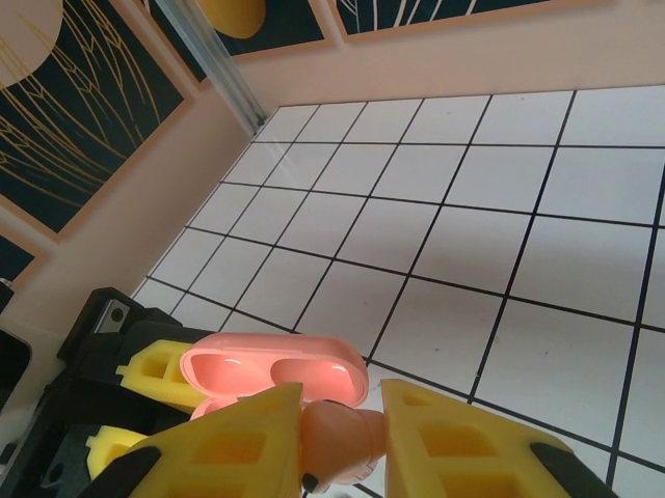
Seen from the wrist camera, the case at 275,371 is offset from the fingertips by 1.9 centimetres to the left.
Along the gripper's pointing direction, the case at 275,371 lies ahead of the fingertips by 2.6 centimetres.
